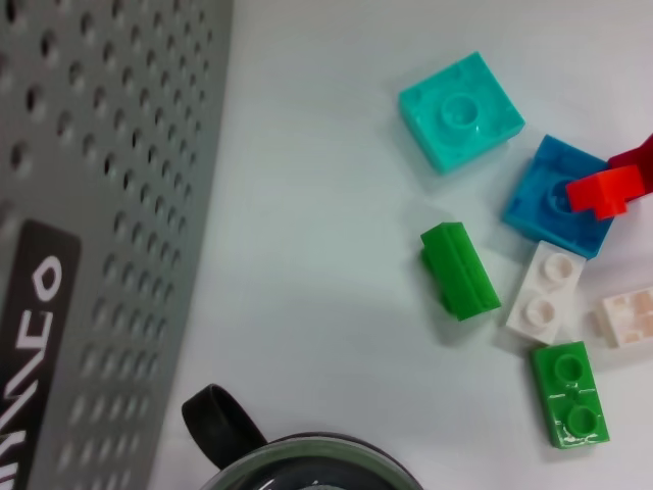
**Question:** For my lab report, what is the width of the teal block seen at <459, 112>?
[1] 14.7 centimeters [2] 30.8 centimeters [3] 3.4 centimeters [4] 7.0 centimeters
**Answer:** [3]

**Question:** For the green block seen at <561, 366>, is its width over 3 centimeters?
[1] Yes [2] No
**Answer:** [2]

